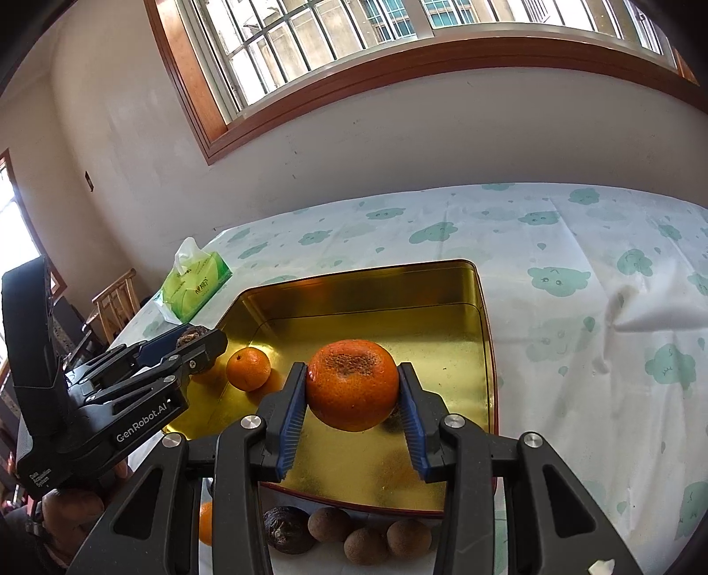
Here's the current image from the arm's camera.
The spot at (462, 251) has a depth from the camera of 0.29m.
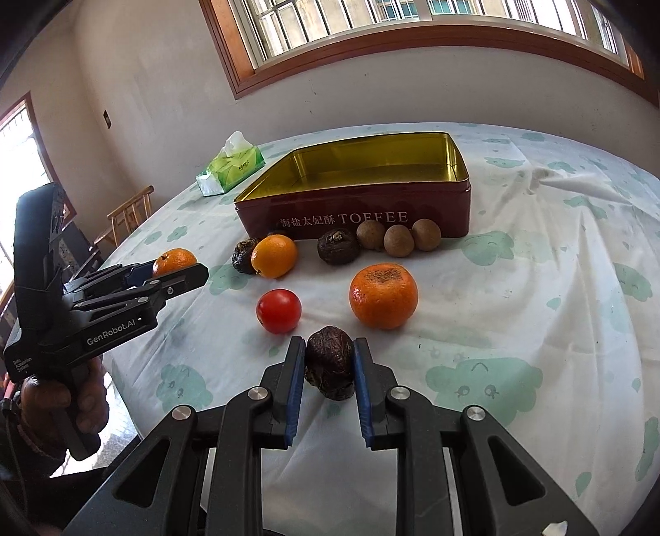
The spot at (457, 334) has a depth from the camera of 0.14m.
